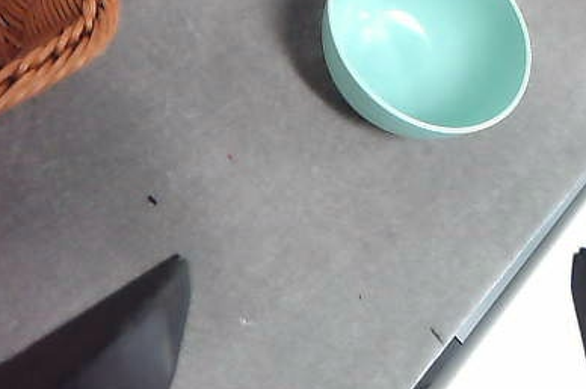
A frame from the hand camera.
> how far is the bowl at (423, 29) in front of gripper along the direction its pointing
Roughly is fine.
Moving straight along its axis, the tool tip reaches the level of the bowl after 31 cm.
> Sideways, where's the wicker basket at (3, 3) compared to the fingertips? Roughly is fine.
Centering the tool tip on the wicker basket calls for a sideways translation of 18 cm left.
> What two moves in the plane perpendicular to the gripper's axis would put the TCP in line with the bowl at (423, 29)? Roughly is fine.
To line the gripper up with the bowl at (423, 29) in its own frame, it should move 2 cm right and 3 cm down.
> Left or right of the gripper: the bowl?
The bowl lies to the gripper's right.
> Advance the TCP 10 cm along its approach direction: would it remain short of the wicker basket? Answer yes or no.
yes
